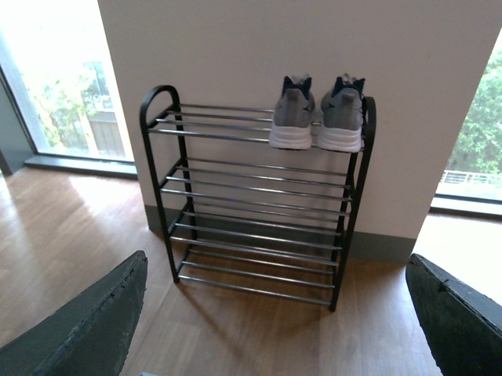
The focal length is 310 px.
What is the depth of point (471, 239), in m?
1.116
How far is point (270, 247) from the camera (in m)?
1.069
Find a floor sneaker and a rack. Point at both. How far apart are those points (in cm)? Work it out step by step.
Floor sneaker: pixel (293, 113), depth: about 58.2 cm
Rack: pixel (260, 227), depth: about 107.6 cm
Difference across the image: about 27.4 cm
Depth difference = 107.6 - 58.2 = 49.4 cm
Straight-line distance = sqrt(difference across the image^2 + depth difference^2) = sqrt(27.4^2 + 49.4^2) = 56.5 cm
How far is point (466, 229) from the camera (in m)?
1.167
